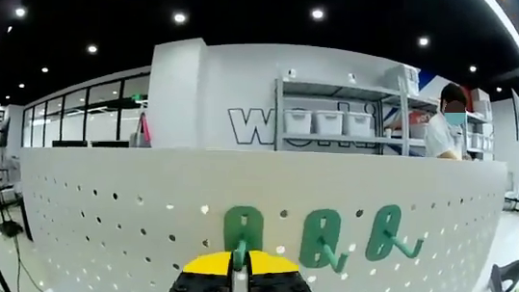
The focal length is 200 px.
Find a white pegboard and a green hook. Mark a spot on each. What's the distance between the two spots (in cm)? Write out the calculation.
White pegboard: at (102, 226), depth ≈ 14.4 cm
Green hook: at (243, 230), depth ≈ 12.7 cm
Difference across the image ≈ 12.6 cm
Depth difference = 14.4 - 12.7 = 1.7 cm
Total distance = √(difference across the image² + depth difference²) = √(12.6² + 1.7²) = 12.7 cm
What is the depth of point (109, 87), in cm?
329.5
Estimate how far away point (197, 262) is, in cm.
8.7
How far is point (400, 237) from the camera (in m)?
0.11
